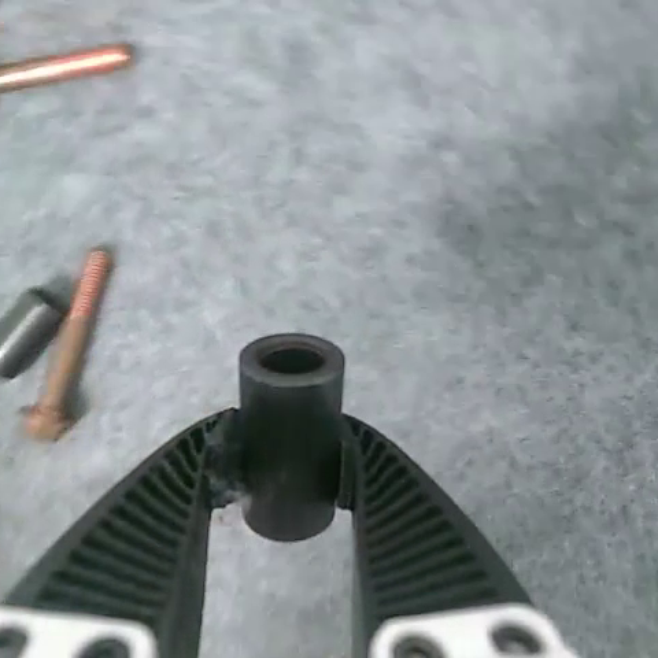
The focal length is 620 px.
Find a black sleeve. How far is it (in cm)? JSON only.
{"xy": [291, 399], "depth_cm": 10.9}
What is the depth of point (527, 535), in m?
0.22
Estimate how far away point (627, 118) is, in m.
0.22
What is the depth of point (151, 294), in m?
0.24
